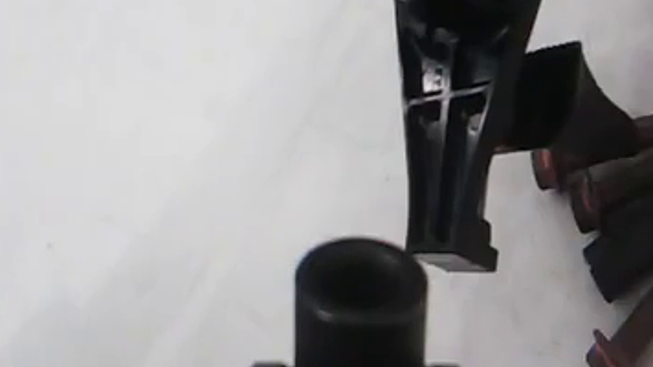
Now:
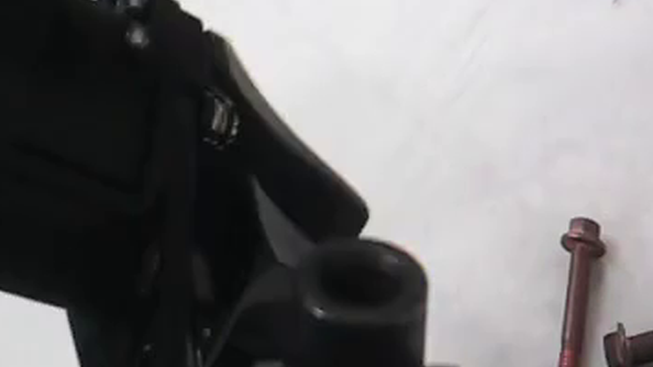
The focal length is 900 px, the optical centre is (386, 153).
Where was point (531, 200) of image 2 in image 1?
hidden
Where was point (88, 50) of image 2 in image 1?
moved
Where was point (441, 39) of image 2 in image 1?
out of view
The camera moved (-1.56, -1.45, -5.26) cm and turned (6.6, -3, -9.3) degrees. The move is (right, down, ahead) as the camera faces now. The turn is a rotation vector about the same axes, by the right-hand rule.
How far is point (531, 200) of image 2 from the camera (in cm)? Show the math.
Same point in image 1: hidden, so can't triangulate
Depth by eye ≈ 41.6 cm
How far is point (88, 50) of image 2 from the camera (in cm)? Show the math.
Same point in image 1: it moved, so can't triangulate
Depth by eye ≈ 20.9 cm
